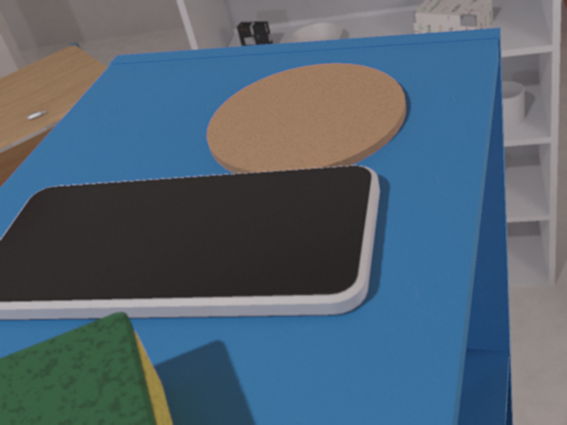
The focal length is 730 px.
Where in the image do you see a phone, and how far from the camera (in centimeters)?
[193,246], 25.7 centimeters

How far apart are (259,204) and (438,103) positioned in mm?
97

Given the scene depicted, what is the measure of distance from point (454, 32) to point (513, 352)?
1608 millimetres

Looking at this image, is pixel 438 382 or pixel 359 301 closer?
pixel 438 382

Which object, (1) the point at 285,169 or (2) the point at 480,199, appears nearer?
(2) the point at 480,199

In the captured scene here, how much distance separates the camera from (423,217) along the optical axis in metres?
0.256

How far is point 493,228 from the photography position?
0.418 metres

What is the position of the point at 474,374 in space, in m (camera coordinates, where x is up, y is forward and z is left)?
(-0.105, 0.473, -0.124)

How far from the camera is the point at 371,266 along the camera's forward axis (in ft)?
0.794

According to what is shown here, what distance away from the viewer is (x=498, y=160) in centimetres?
38.8

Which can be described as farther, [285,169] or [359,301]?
[285,169]

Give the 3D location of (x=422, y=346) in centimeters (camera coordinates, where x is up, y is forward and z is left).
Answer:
(-3.9, 21.1, -4.0)

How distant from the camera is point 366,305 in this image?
229mm

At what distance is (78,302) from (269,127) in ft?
0.383

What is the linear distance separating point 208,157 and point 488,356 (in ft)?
0.863

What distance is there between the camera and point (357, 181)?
0.873ft

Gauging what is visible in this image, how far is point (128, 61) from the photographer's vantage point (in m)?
0.414

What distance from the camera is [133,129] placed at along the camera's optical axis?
0.351m
